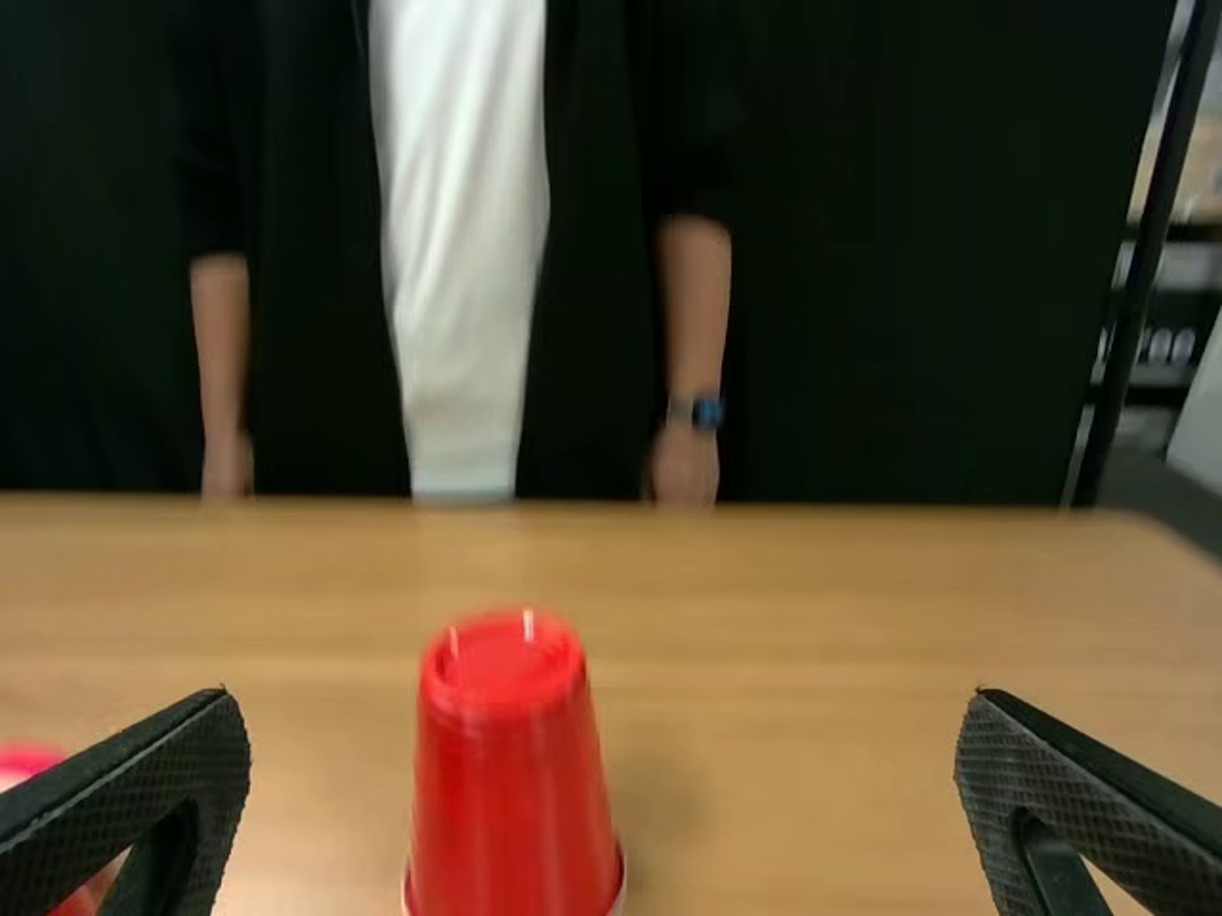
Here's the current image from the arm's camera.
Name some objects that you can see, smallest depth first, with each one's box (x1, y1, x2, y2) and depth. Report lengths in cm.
- red plastic cup: [405, 609, 624, 916], 26.5 cm
- black metal shelf: [1073, 0, 1222, 506], 89.3 cm

